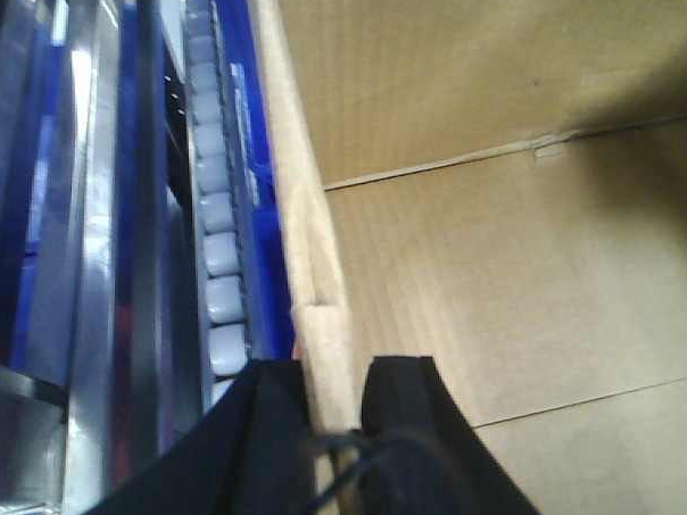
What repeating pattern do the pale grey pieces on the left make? They form a straight row of small rounded segments, one after another.
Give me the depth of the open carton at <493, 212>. 334 millimetres
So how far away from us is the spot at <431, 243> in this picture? 325 millimetres
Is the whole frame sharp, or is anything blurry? It's not all sharp; the dark curved thing at the bottom edge is quite blurry.
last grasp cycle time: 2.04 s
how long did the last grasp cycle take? 2.04 s
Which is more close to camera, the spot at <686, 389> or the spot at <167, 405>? The spot at <686, 389>
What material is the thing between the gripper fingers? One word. Cardboard
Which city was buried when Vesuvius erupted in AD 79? Pompeii was buried by the eruption, along with nearby towns such as Herculaneum.
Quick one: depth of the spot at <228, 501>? 74 millimetres
